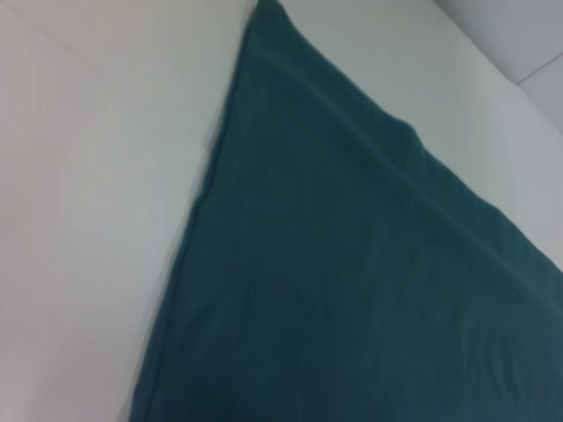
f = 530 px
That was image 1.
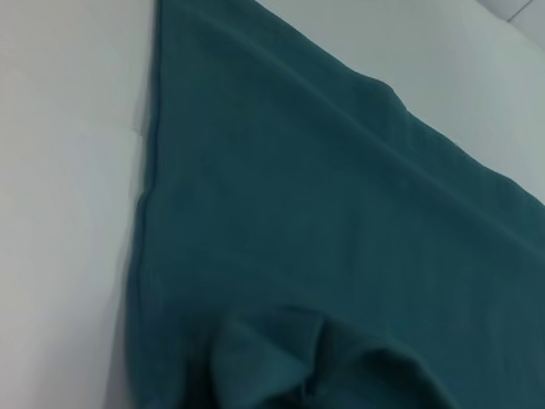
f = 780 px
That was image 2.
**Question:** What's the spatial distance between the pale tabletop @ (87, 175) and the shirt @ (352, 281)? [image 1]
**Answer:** 175 mm

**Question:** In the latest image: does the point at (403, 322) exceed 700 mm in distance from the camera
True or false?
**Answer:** false

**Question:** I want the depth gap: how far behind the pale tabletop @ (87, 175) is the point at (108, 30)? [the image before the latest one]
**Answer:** 57 mm

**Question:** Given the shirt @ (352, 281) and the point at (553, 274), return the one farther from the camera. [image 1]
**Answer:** the point at (553, 274)

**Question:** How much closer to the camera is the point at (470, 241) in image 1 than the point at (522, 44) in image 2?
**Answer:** 455 mm

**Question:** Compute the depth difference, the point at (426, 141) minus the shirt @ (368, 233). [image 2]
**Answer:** 129 mm

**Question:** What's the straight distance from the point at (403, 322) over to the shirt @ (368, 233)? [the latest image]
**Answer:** 55 mm

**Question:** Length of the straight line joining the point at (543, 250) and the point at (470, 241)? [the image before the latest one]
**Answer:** 163 mm

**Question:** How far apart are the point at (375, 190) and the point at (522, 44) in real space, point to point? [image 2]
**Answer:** 565 mm

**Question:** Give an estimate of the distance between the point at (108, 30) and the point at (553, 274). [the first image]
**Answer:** 499 mm

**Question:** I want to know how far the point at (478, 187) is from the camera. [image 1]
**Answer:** 560 mm

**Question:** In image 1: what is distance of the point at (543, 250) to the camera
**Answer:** 592 mm

